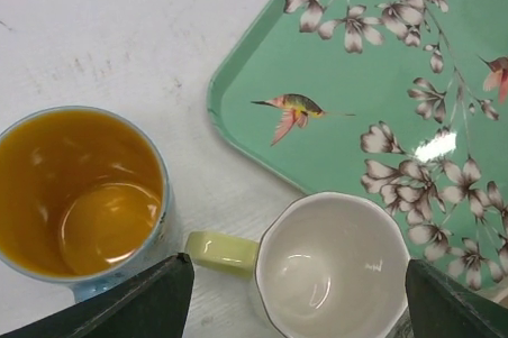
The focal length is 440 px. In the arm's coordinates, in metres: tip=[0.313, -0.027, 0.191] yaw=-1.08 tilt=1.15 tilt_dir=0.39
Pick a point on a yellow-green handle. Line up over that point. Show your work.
Yellow-green handle: pixel (219, 252)
Going straight down, the gripper lands at: (271, 287)
Gap right in the image ≈ -0.025 m
Gap up in the image ≈ 0.018 m
Image right, in the arm's axes = (cos(yaw), sin(yaw)) = (cos(-1.08), sin(-1.08)) = (0.471, -0.882)
Image up, in the arm's axes = (-sin(yaw), cos(yaw)) = (0.882, 0.471)
Move = gap right × image right + gap up × image up = -0.025 × (0.471, -0.882) + 0.018 × (0.882, 0.471) = (0.004, 0.031) m
Goal = tip + move = (0.313, -0.027) + (0.004, 0.031) = (0.317, 0.004) m
Length of the move = √(0.004² + 0.031²) = 0.031 m
Lined up already (within 0.02 m)? 0.031 ≥ 0.02, so no
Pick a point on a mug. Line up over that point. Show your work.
Mug: pixel (325, 268)
Going straight down, the gripper lands at: (271, 287)
Gap right in the image ≈ 0.053 m
Gap up in the image ≈ 0.026 m
Image right, in the arm's axes = (cos(yaw), sin(yaw)) = (cos(-1.08), sin(-1.08)) = (0.471, -0.882)
Image up, in the arm's axes = (-sin(yaw), cos(yaw)) = (0.882, 0.471)
Move = gap right × image right + gap up × image up = 0.053 × (0.471, -0.882) + 0.026 × (0.882, 0.471) = (0.048, -0.034) m
Goal = tip + move = (0.313, -0.027) + (0.048, -0.034) = (0.361, -0.061) m
Length of the move = √(0.048² + (-0.034)²) = 0.059 m
Lined up already (within 0.02 m)? 0.059 ≥ 0.02, so no
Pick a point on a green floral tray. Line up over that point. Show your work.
Green floral tray: pixel (366, 83)
Going straight down, the gripper lands at: (271, 287)
Gap right in the image ≈ 0.088 m
Gap up in the image ≈ 0.186 m
Image right, in the arm's axes = (cos(yaw), sin(yaw)) = (cos(-1.08), sin(-1.08)) = (0.471, -0.882)
Image up, in the arm's axes = (-sin(yaw), cos(yaw)) = (0.882, 0.471)
Move = gap right × image right + gap up × image up = 0.088 × (0.471, -0.882) + 0.186 × (0.882, 0.471) = (0.206, 0.010) m
Goal = tip + move = (0.313, -0.027) + (0.206, 0.010) = (0.519, -0.017) m
Length of the move = √(0.206² + 0.010²) = 0.206 m
Lined up already (within 0.02 m)? 0.206 ≥ 0.02, so no
